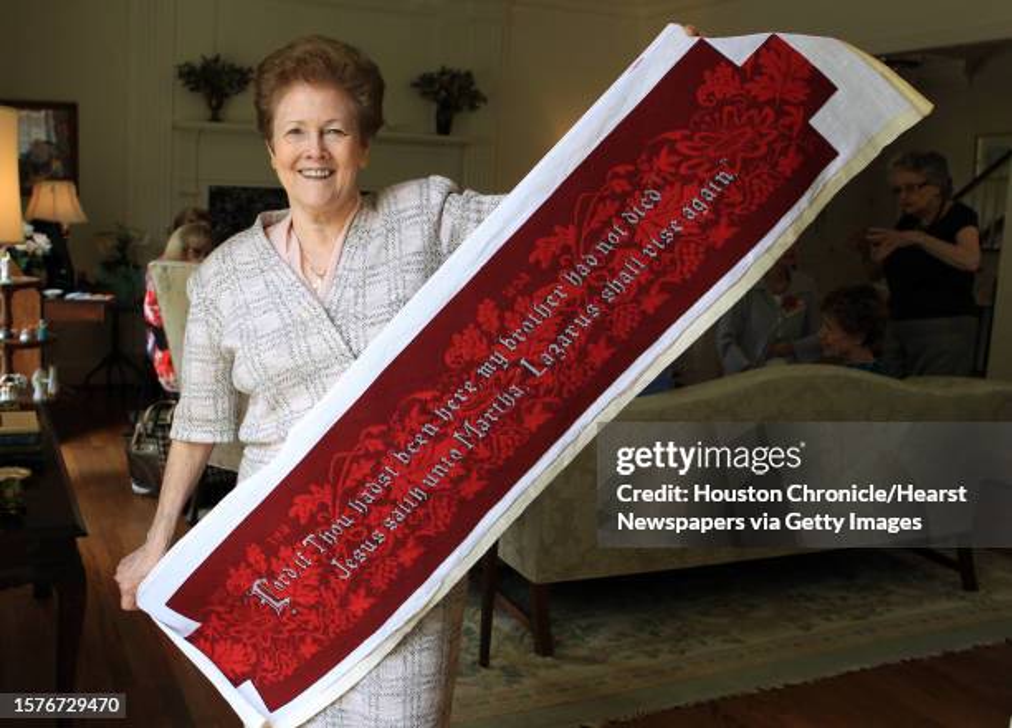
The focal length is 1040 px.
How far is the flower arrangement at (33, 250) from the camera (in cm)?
434.4
